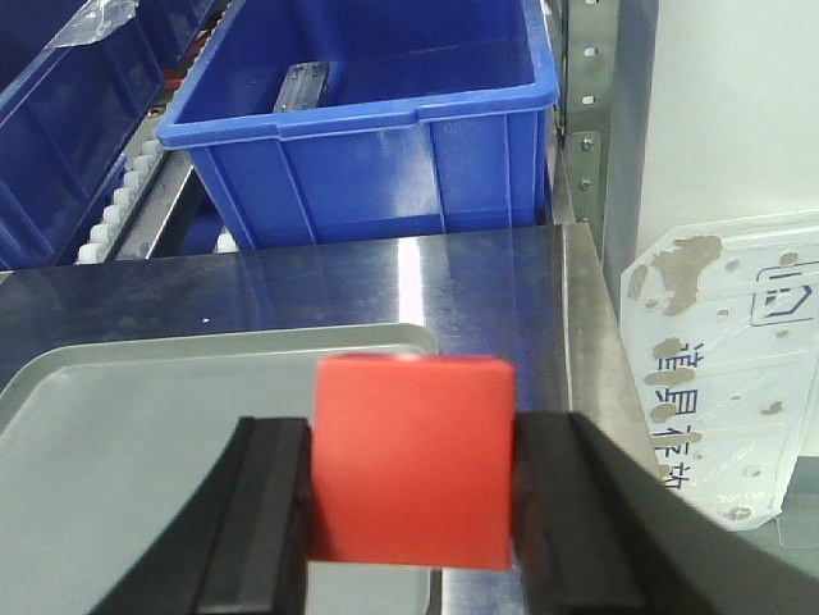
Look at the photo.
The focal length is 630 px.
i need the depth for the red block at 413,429 4 in
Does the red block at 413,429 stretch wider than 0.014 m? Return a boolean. True
